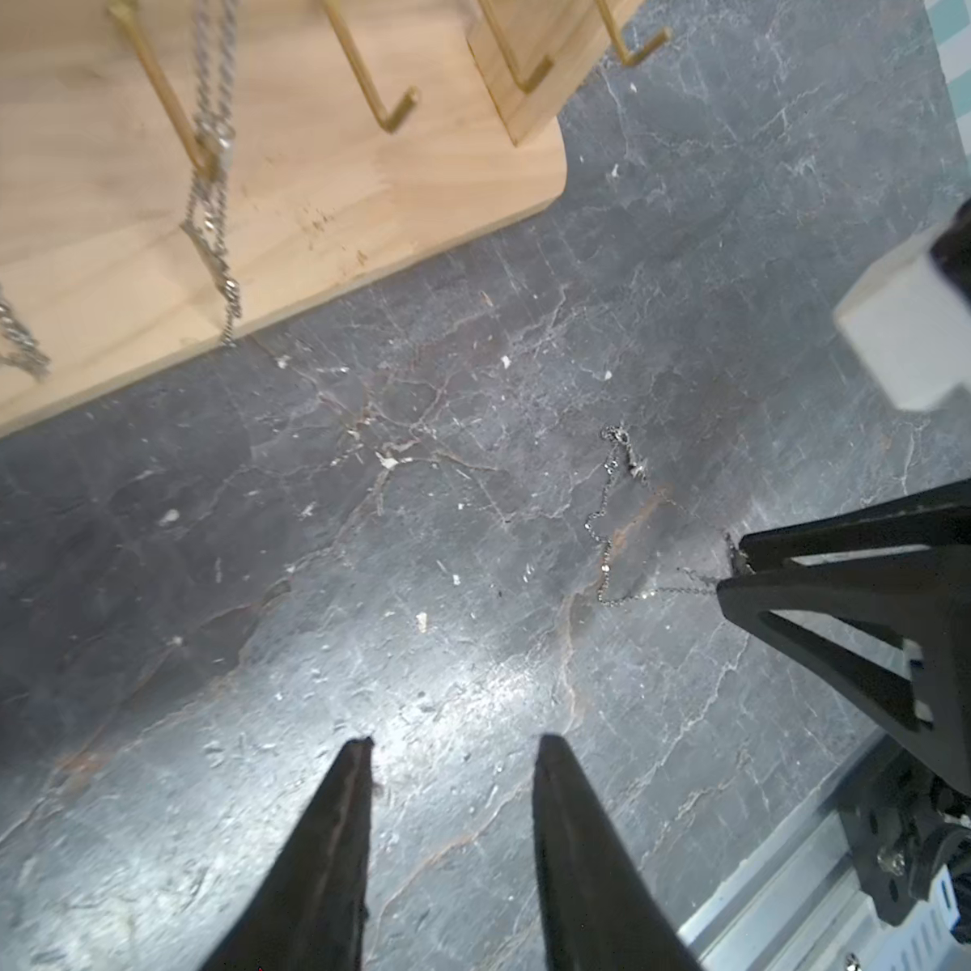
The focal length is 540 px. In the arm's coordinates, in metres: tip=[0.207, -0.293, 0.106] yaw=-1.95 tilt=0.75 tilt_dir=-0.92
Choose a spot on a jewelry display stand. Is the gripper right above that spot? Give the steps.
Jewelry display stand: pixel (104, 278)
Spot straight below the gripper: (327, 678)
Error right in the picture ≈ -0.071 m
Error up in the picture ≈ 0.110 m
Picture right, in the arm's axes = (cos(yaw), sin(yaw)) = (cos(-1.95), sin(-1.95)) = (-0.370, -0.929)
Picture up, in the arm's axes = (-sin(yaw), cos(yaw)) = (0.929, -0.370)
Move = error right * picture right + error up * picture up = -0.071 * (-0.370, -0.929) + 0.110 * (0.929, -0.370) = (0.128, 0.025) m
New position = tip + move = (0.207, -0.293) + (0.128, 0.025) = (0.335, -0.268) m
Distance to move = sqrt(0.128^2 + 0.025^2) = 0.130 m
Lined up (within 0.02 m)? 0.130 >= 0.02, so no
